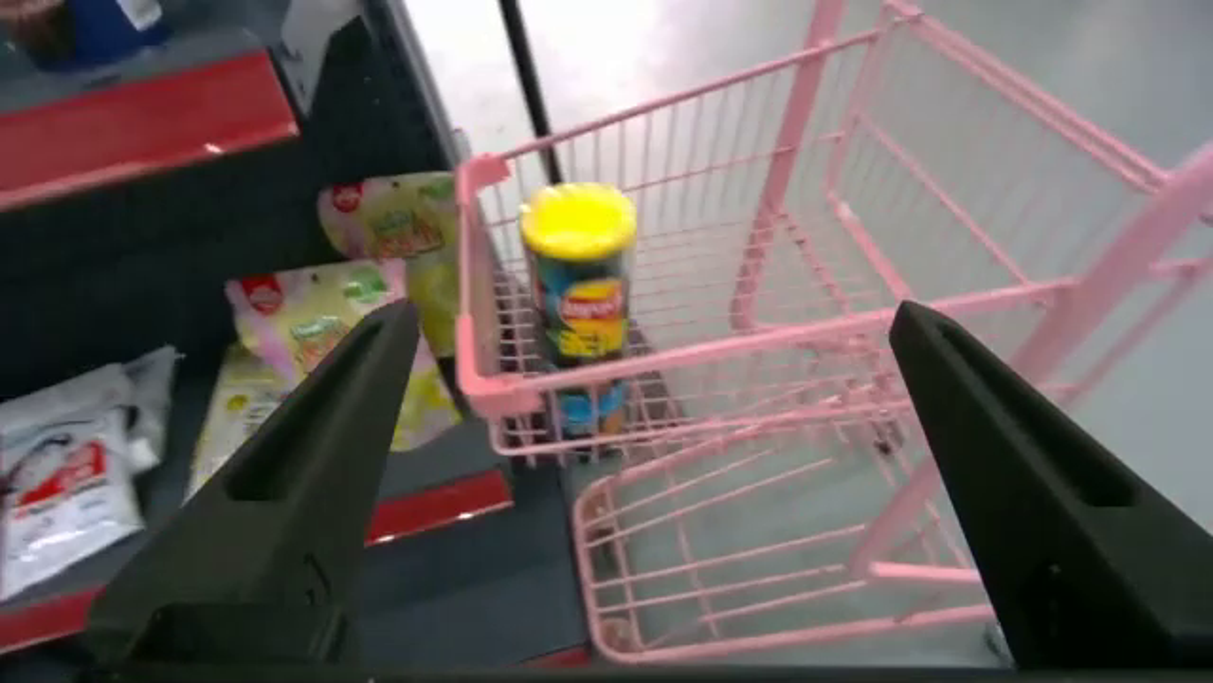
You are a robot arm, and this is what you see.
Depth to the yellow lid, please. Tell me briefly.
Looks like 37.4 cm.

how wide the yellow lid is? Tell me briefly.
The yellow lid: about 6.8 cm.

